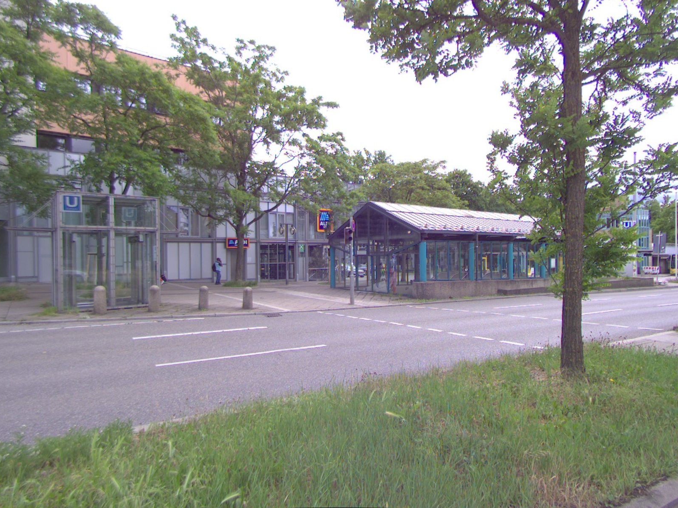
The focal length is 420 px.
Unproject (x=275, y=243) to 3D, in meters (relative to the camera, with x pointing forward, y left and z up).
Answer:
(32.50, 4.93, 0.76)

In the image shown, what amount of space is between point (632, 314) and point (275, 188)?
21348 mm

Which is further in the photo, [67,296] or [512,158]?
[67,296]

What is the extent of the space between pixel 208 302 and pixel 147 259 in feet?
8.37

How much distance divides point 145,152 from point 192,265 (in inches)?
551

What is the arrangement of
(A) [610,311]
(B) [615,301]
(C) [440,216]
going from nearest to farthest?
(A) [610,311] → (B) [615,301] → (C) [440,216]

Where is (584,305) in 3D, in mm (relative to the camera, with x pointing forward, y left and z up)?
(14370, -8531, -1725)

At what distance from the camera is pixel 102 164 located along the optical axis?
15.2 metres

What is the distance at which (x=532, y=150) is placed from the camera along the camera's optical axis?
446 centimetres

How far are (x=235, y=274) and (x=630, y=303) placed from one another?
2005 centimetres

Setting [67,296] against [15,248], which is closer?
[67,296]

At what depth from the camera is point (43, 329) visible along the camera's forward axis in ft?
31.9

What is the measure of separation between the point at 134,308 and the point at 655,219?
91499 mm

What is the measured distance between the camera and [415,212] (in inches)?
834

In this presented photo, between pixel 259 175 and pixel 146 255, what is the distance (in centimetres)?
1279

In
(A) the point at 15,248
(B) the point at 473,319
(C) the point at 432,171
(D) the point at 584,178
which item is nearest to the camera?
(D) the point at 584,178

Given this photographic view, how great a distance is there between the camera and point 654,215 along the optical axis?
77654 mm

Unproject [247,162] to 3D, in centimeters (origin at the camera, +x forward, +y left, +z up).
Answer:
(2393, 523, 502)

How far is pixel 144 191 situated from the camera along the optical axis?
15732 mm

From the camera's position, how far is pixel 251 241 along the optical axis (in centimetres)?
3137

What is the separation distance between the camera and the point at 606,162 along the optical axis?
497 centimetres

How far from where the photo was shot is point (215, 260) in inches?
1051

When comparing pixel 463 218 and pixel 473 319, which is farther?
pixel 463 218
